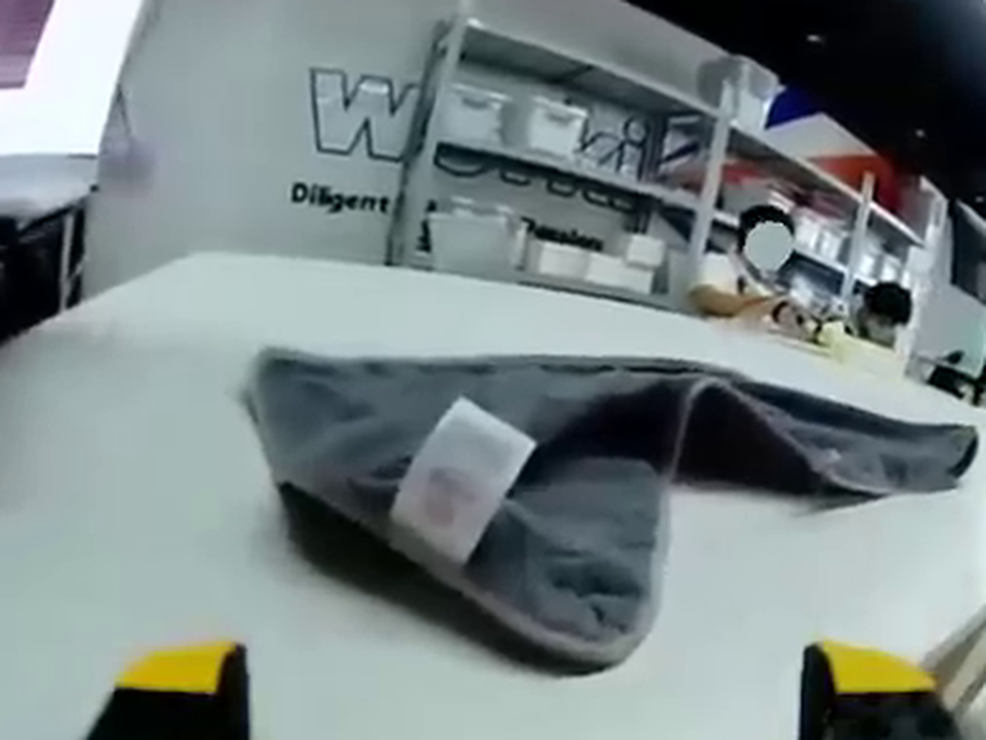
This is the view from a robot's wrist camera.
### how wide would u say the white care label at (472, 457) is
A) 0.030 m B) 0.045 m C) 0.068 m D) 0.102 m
A

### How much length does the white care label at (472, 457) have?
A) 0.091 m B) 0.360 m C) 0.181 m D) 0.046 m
D

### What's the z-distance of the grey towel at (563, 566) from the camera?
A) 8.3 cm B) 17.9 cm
B

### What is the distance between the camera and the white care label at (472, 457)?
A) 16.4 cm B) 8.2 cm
A

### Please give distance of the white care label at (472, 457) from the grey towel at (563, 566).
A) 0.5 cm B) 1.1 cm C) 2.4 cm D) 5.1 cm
D

